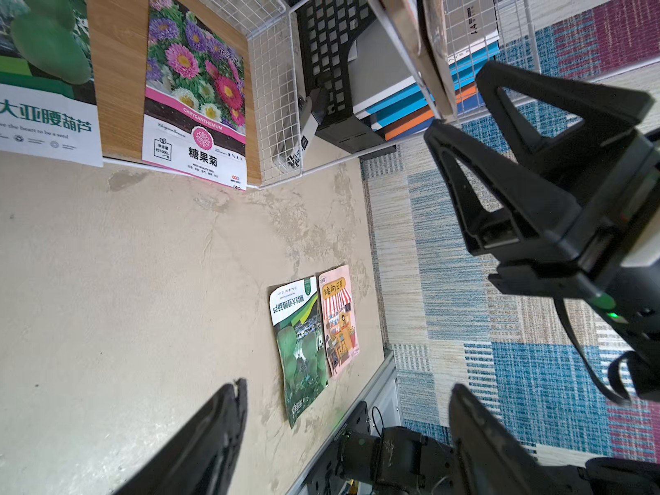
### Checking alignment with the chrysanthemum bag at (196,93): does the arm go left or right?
left

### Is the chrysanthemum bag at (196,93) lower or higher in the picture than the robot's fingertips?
higher

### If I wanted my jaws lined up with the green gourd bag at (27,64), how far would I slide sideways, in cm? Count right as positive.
-21.3

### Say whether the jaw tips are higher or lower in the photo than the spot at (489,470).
higher

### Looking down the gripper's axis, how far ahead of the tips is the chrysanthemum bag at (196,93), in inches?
10.8

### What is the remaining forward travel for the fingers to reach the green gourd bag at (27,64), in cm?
15.2

